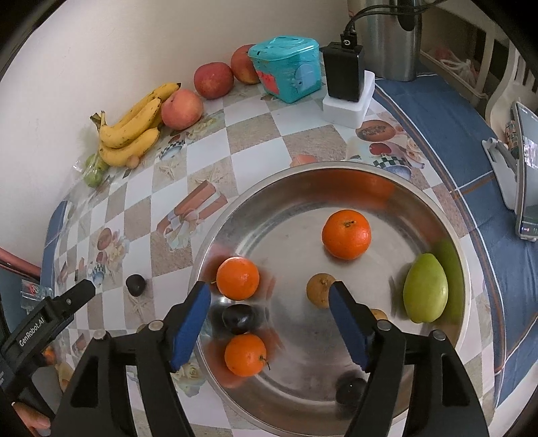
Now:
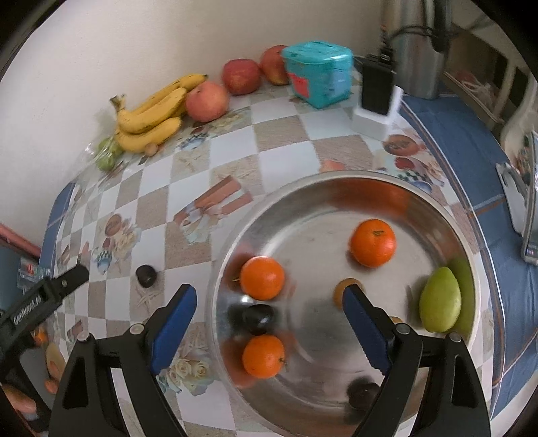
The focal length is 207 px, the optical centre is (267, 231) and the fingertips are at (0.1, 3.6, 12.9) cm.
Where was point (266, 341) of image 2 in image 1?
[246, 340]
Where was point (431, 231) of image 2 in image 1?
[411, 217]
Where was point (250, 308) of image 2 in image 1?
[228, 308]
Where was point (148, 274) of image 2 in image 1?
[137, 283]
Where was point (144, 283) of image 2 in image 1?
[134, 292]
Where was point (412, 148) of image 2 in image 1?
[388, 132]
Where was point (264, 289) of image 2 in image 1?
[239, 289]
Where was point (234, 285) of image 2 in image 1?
[212, 288]
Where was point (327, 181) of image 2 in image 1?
[295, 176]
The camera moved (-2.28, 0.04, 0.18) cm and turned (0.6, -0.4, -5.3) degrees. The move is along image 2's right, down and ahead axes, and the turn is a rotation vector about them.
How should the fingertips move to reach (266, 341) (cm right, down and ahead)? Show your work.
Same point in image 1: (246, 340)
Lens distortion: too large to triangulate
Depth by eye ~ 14.0 cm
Right of the camera ~ -0.1 cm
Down from the camera ~ 8.3 cm
Offset = (right, down, depth) - fingertips = (-0.1, 8.3, 14.0) - (0.1, 3.6, 12.9) = (-0.2, 4.7, 1.1) cm
Between the fingers? no
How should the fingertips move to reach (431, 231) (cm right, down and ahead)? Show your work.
Same point in image 1: (411, 217)
Lens distortion: too large to triangulate
Depth by eye ~ 14.3 cm
Right of the camera ~ 14.8 cm
Down from the camera ~ 0.0 cm
Offset = (right, down, depth) - fingertips = (14.8, 0.0, 14.3) - (0.1, 3.6, 12.9) = (14.7, -3.6, 1.4) cm
Between the fingers? no
